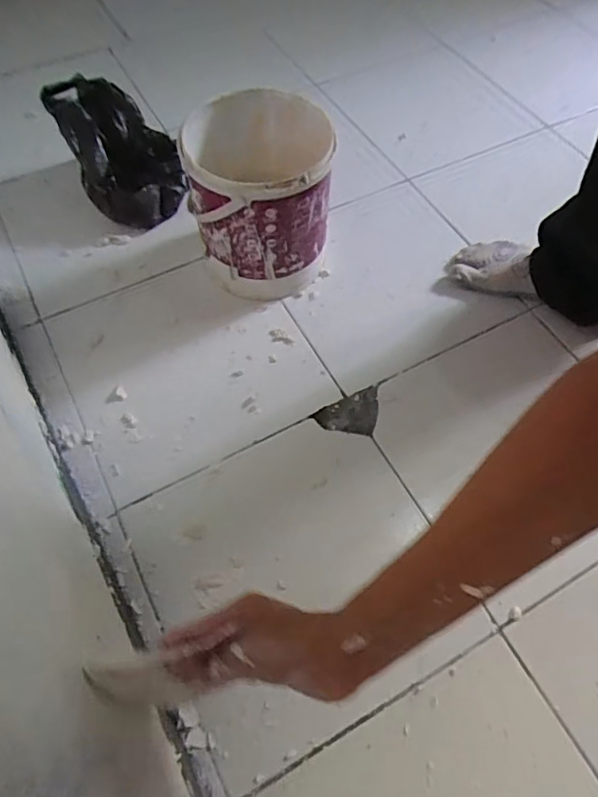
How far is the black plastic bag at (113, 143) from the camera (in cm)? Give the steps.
Edge pixels: (77, 74), (152, 229)
Real size ≈ 25.8 cm
Size in pixels = √((152 − 77)² + (229 − 74)²) = 172 px
Focal length ≈ 520 px
Depth = focal length × real size / size in pixels = 520 × 25.8 / 172 = 78.0 cm
